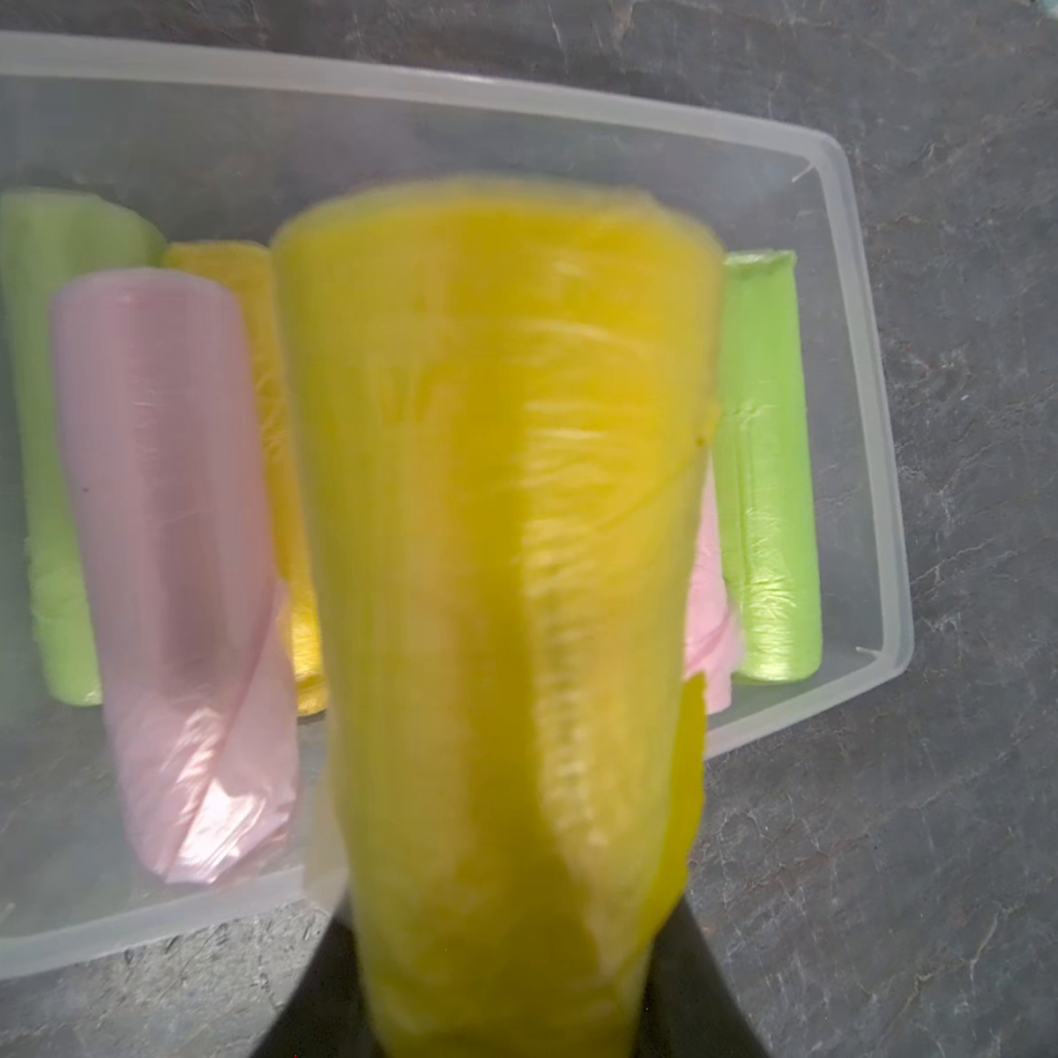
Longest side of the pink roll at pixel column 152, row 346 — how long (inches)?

Around 5.3in

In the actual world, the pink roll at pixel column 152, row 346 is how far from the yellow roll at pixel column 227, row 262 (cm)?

Around 5.7cm

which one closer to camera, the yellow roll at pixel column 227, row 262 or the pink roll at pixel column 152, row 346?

The pink roll

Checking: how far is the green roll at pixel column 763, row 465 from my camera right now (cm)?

Around 20.6cm

